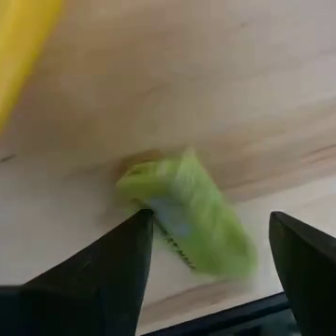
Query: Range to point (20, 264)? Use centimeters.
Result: 12.4 cm
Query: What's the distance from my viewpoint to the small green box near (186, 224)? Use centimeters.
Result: 11.0 cm
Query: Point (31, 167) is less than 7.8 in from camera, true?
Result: yes
